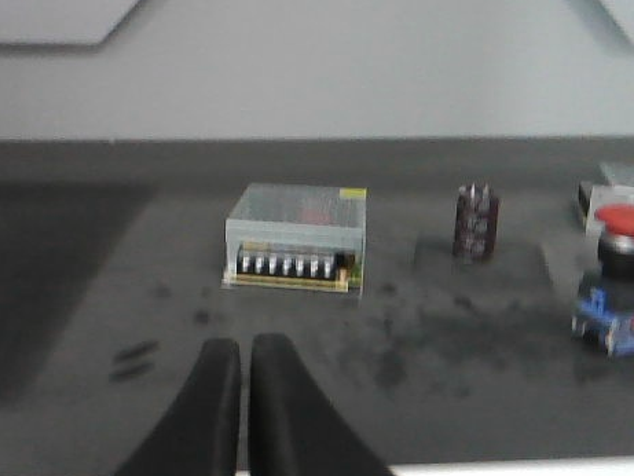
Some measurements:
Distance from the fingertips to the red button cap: 13.1 in.
